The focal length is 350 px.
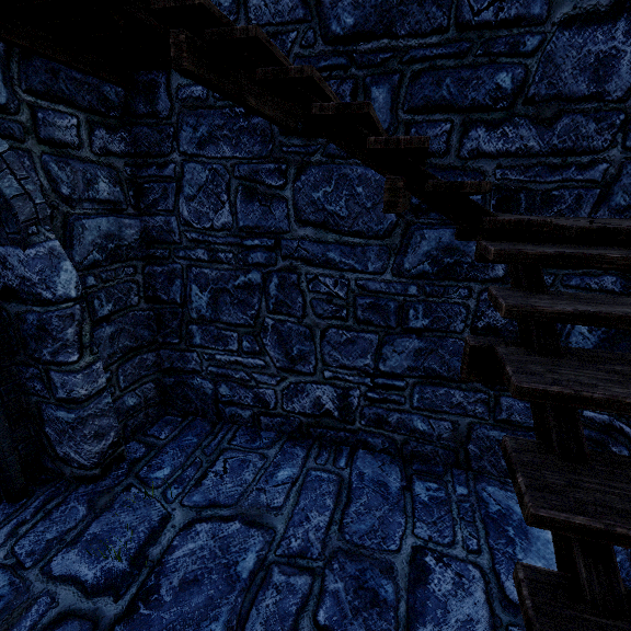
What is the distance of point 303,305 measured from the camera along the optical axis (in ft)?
14.8

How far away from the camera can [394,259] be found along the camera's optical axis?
4031 millimetres

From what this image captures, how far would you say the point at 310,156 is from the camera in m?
3.95

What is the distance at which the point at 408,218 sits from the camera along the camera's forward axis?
3.87 metres

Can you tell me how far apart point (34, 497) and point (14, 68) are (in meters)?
4.42

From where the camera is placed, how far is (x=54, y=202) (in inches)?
143

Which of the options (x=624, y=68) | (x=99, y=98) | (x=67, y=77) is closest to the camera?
(x=624, y=68)

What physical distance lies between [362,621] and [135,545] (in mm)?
2288

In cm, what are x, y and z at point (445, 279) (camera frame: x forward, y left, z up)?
(395, -147, 40)

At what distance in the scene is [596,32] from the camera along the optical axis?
3014 millimetres

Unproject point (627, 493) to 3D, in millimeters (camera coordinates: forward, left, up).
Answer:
(996, -893, -510)

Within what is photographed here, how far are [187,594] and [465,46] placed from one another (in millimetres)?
5586

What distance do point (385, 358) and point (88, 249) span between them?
3754 millimetres

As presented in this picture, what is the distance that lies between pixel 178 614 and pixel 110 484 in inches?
75.4

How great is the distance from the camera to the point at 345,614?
116 inches

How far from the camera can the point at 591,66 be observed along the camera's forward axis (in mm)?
3087

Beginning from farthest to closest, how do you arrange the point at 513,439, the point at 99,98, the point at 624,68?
the point at 99,98
the point at 624,68
the point at 513,439

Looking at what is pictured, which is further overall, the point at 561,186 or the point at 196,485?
the point at 196,485

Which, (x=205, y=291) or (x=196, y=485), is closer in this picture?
(x=196, y=485)

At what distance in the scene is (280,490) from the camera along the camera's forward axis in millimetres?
4210

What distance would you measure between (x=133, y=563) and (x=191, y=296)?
3.08m

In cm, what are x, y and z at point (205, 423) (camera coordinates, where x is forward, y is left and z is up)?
(543, 170, -167)

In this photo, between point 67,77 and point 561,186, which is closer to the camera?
point 561,186
